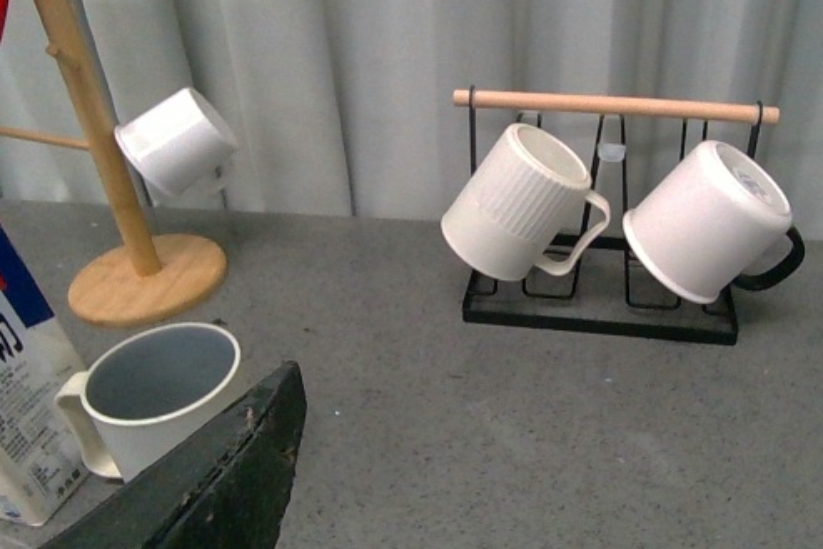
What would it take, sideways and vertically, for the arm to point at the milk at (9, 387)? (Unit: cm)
29.0 centimeters to the left and 19.2 centimeters down should do it.
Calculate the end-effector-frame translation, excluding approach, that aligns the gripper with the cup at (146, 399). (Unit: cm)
Move 23.3 centimeters to the left and 22.4 centimeters down to align with the cup at (146, 399).
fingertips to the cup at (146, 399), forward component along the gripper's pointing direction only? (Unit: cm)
22.2 centimeters forward.
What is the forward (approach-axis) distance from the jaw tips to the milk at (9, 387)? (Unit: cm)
About 19.9 centimeters along the axis.
